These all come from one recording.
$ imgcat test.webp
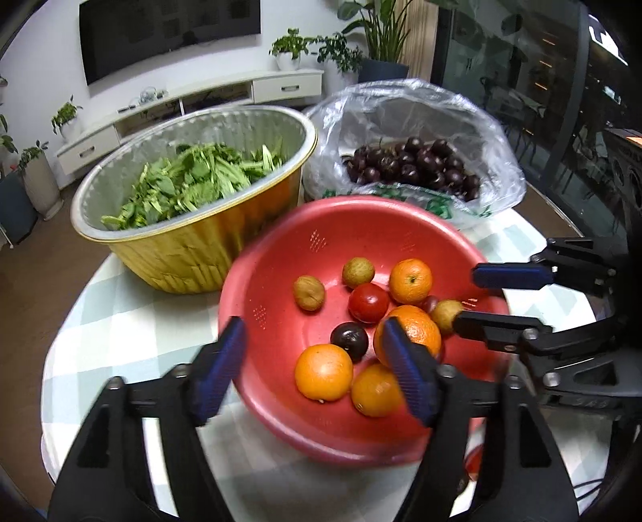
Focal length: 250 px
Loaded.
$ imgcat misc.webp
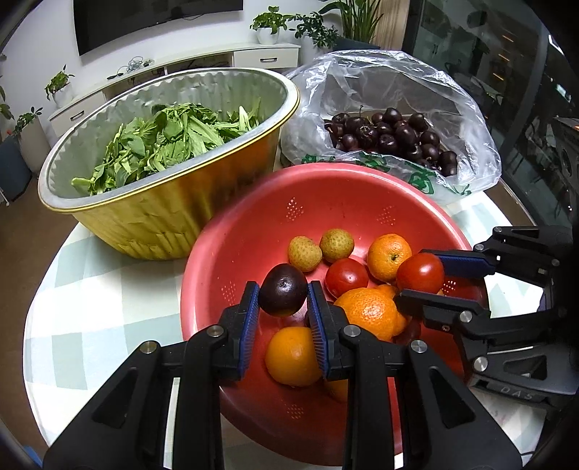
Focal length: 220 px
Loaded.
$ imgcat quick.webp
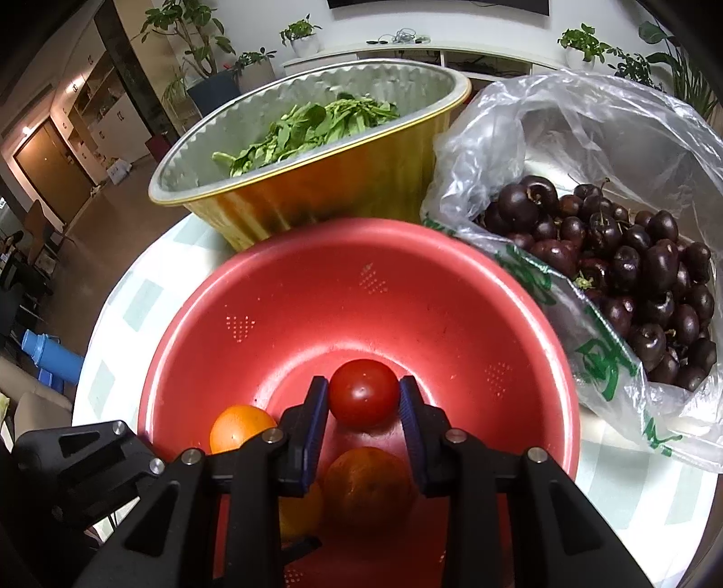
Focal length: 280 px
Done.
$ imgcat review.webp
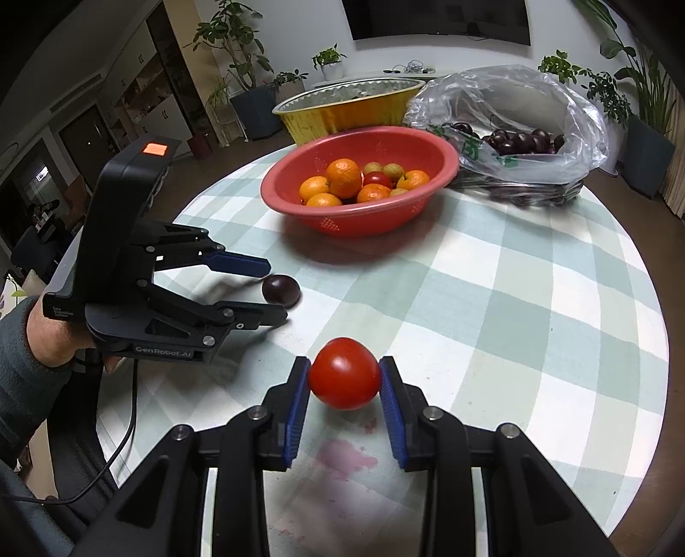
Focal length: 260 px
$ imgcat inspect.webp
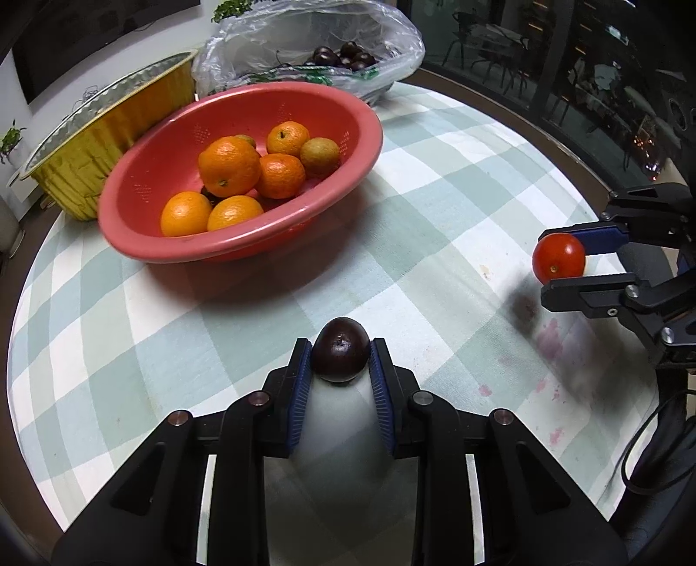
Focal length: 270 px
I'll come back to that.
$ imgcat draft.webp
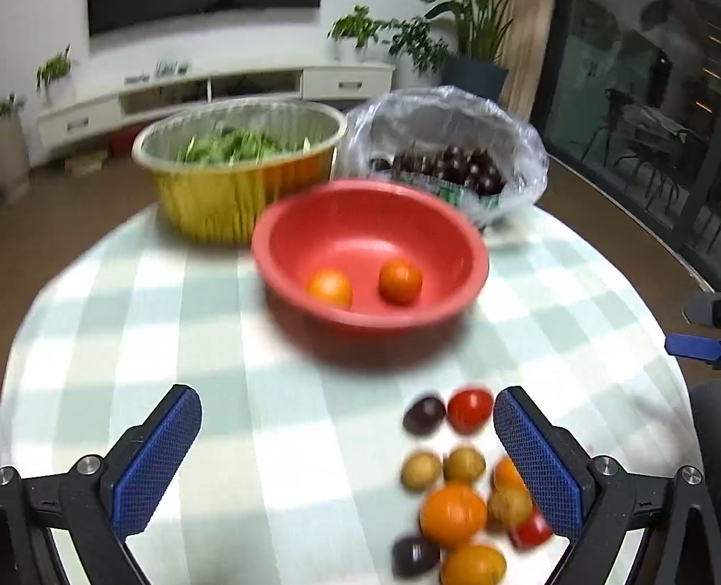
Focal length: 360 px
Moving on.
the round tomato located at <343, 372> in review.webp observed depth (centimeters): 10.3
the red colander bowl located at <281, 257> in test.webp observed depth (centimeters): 18.3
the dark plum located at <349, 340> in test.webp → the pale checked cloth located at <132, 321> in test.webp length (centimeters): 19.5
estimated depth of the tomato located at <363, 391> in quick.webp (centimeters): 12.0
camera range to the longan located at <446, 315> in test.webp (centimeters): 15.8
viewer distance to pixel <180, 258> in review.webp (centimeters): 17.7
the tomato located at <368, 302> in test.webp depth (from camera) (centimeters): 17.7
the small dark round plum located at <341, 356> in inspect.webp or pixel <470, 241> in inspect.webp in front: small dark round plum located at <341, 356> in inspect.webp
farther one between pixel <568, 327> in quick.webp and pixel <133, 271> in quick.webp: pixel <133, 271> in quick.webp
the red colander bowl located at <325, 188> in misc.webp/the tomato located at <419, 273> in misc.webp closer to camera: tomato
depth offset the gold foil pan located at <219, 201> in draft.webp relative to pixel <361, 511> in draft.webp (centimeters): 12.7
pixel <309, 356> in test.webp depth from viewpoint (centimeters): 14.2
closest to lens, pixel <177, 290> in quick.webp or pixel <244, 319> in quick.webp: pixel <244, 319> in quick.webp
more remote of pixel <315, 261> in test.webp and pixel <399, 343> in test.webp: pixel <315, 261> in test.webp
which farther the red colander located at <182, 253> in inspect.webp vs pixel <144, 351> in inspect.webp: pixel <144, 351> in inspect.webp
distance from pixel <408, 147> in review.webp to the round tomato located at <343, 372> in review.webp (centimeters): 27.3
